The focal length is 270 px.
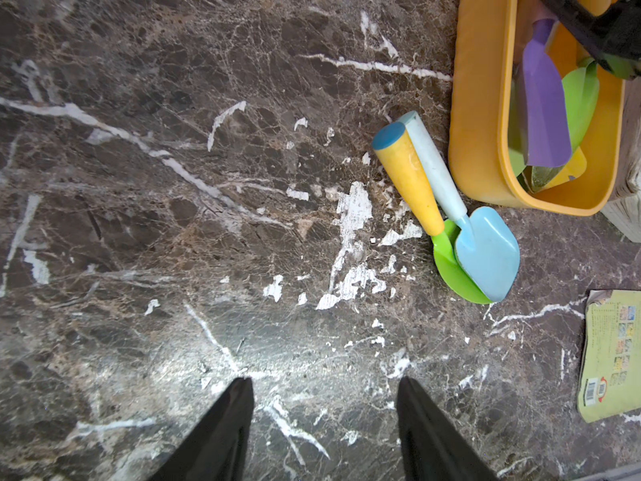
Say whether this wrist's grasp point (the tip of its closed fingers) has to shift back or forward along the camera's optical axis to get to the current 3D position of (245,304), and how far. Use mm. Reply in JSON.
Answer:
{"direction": "forward", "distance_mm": 102}

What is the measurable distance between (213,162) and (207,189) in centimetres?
1.8

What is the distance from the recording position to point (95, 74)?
0.16 metres

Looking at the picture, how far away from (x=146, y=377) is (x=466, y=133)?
29.8 cm

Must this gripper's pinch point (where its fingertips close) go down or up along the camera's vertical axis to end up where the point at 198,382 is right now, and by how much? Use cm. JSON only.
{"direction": "down", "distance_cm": 4.2}

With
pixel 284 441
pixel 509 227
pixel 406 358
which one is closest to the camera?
pixel 284 441

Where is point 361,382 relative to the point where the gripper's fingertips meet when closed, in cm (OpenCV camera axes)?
(3.4, 6.7, 14.1)

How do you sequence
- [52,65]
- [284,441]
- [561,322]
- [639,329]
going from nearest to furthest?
[52,65] < [284,441] < [561,322] < [639,329]

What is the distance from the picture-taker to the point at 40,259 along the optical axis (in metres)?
0.15

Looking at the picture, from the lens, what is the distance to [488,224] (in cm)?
27.1

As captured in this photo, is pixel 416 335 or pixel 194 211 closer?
pixel 194 211

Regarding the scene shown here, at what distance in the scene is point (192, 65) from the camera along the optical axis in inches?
7.04

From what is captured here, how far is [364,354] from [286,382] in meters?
0.07

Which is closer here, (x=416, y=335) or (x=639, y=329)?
(x=416, y=335)

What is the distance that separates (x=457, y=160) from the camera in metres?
0.24

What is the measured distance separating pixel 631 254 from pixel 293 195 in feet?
1.76

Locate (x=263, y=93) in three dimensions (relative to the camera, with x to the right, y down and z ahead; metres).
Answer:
(-0.041, -0.100, 0.196)

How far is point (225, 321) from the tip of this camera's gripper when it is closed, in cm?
12.0

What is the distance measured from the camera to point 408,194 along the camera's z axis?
0.21 m

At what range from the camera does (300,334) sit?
0.701 ft

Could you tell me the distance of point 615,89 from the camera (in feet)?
0.82

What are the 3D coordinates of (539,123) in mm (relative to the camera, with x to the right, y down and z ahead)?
(177, -89, 215)

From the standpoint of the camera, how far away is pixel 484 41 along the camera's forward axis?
0.709 feet

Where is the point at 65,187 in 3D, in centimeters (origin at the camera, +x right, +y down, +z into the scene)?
(-14.7, -2.9, 15.8)

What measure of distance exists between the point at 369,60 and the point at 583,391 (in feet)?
1.60

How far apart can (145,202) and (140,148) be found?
31 mm

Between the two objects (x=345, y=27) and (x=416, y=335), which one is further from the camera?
(x=416, y=335)
